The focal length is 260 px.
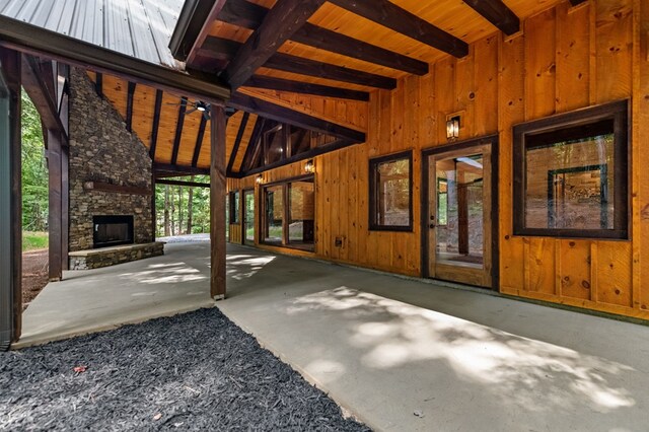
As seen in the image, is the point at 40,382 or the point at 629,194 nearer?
the point at 40,382

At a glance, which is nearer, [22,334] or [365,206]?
[22,334]

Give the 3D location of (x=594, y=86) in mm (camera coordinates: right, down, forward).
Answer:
(2898, -1386, 2805)

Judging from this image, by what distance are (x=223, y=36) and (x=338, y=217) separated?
12.9 ft

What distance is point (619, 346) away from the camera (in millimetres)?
2102

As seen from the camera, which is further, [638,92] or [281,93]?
[281,93]

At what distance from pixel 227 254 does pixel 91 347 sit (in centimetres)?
568

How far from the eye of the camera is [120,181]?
7.20 metres

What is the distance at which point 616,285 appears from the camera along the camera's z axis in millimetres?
2688

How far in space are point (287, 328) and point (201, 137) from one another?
8.36 metres

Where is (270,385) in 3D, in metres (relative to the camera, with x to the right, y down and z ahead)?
(-0.34, 1.08, 1.66)

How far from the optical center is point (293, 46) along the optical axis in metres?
3.28

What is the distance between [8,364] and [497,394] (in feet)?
11.0

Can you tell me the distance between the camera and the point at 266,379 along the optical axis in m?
1.72

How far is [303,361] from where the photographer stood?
1905mm

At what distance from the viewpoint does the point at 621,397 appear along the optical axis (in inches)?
58.9

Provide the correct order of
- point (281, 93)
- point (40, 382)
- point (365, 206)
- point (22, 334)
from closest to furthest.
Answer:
point (40, 382), point (22, 334), point (281, 93), point (365, 206)

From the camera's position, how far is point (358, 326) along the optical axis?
2494 mm

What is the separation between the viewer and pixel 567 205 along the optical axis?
3.06 m

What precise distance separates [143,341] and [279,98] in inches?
140

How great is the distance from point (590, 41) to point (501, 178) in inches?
63.9

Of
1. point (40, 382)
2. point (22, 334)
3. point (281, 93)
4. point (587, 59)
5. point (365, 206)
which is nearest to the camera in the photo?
point (40, 382)

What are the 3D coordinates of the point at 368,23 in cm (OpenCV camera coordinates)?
(52, -225, 307)
